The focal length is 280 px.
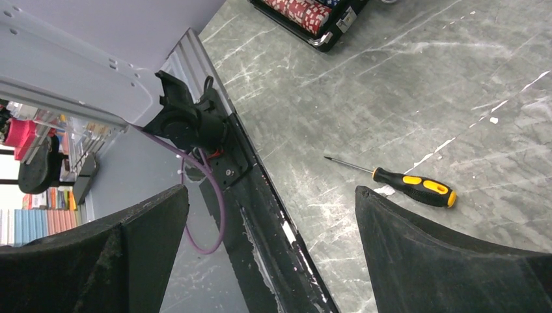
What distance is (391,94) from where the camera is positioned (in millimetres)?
348

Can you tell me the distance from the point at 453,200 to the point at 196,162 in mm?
359

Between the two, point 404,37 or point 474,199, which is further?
point 404,37

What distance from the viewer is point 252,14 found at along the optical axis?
532mm

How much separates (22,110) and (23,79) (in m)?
0.463

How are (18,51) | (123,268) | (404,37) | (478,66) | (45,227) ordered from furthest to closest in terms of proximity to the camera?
(45,227) → (404,37) → (478,66) → (18,51) → (123,268)

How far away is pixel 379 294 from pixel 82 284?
10.0cm

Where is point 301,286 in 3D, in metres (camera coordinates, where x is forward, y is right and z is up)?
(0.363, 0.026, -0.169)

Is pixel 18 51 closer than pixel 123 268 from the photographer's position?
No

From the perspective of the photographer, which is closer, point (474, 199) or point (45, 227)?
point (474, 199)

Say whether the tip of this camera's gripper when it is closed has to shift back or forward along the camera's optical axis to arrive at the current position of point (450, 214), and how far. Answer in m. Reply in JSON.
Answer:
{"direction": "forward", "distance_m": 0.138}

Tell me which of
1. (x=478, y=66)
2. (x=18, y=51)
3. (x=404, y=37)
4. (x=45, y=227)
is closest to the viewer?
(x=18, y=51)

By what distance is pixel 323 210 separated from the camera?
0.369 m

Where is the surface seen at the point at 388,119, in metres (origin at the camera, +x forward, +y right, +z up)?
(0.344, 0.131, 0.043)

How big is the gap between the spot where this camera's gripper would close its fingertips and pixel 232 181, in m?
0.318

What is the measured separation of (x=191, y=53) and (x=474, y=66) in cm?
53.4

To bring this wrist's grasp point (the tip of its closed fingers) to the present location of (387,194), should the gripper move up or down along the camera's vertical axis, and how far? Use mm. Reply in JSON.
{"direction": "down", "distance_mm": 27}

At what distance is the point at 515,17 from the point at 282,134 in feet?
0.987

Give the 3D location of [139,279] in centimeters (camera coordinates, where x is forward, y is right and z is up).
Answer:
(9.9, -5.0, -4.4)

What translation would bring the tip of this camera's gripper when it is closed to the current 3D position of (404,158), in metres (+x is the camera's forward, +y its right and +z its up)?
(0.175, 0.148, 0.015)

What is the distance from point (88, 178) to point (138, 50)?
387mm

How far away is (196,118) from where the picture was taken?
417 mm

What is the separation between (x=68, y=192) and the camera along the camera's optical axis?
2444 millimetres

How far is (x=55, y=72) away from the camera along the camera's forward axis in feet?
0.937

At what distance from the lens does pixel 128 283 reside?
0.301 ft

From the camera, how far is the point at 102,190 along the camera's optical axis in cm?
72.7

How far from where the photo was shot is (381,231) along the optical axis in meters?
0.108
